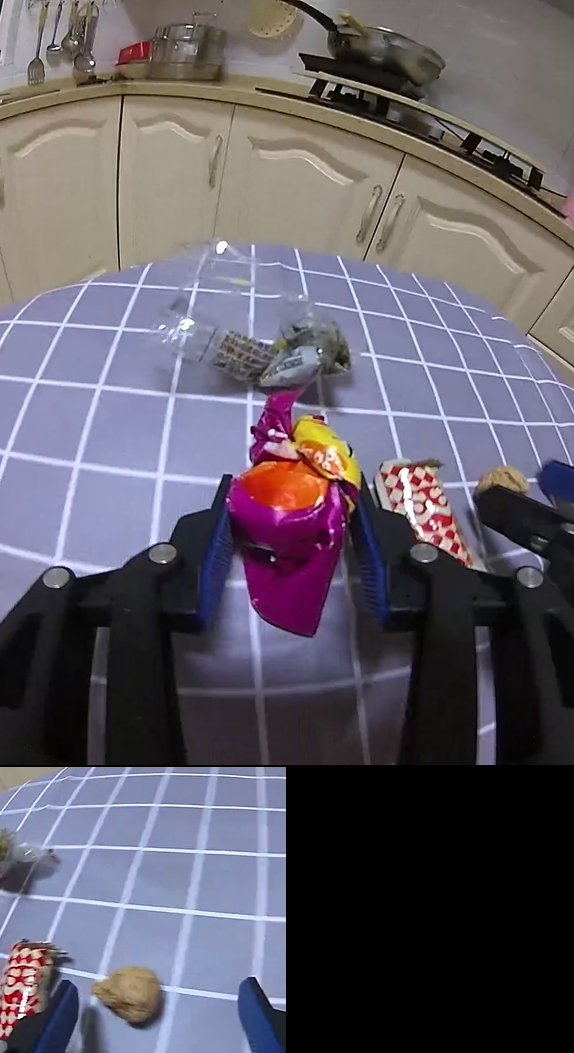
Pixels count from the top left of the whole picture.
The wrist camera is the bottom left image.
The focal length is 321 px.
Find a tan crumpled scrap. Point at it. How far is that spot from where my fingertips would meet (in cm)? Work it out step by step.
Where the fingertips would meet: pixel (161, 993), depth ~ 12.9 cm
Tan crumpled scrap: pixel (130, 997), depth ~ 11.5 cm
Ahead = object depth - fingertip depth = 11.5 - 12.9 = -1.4 cm
Right of the fingertips ~ -1.1 cm
Down from the fingertips ~ -0.2 cm
Distance = sqrt(ahead**2 + right**2 + down**2) = sqrt((-1.4)**2 + (-1.1)**2 + (-0.2)**2) = 1.8 cm
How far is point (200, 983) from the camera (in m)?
0.128
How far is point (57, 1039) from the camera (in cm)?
8.8
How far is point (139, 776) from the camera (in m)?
0.223
